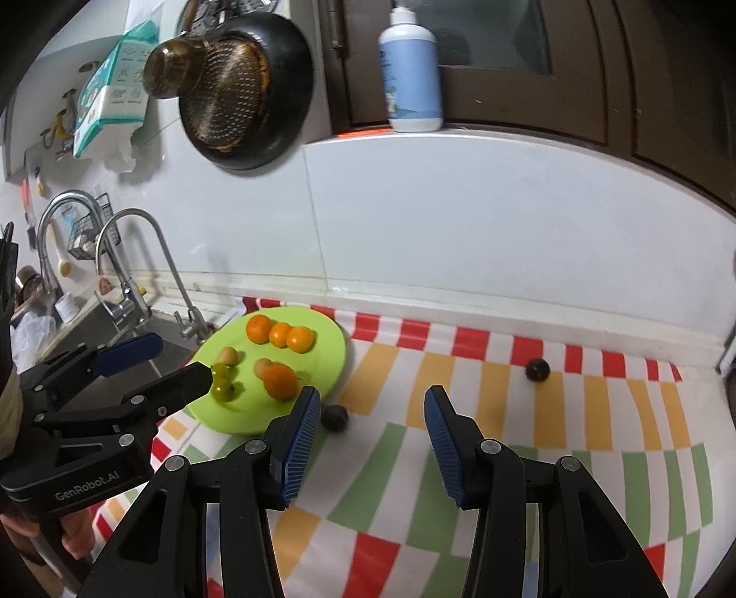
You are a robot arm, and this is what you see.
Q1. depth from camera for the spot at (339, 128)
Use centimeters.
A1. ~31.5 cm

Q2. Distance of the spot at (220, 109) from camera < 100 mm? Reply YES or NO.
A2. NO

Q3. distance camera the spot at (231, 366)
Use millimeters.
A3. ~340 mm

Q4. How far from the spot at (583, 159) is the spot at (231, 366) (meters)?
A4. ~0.479 m

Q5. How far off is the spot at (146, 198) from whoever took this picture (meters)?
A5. ~0.412 m

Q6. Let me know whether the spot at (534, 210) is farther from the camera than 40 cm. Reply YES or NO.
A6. NO

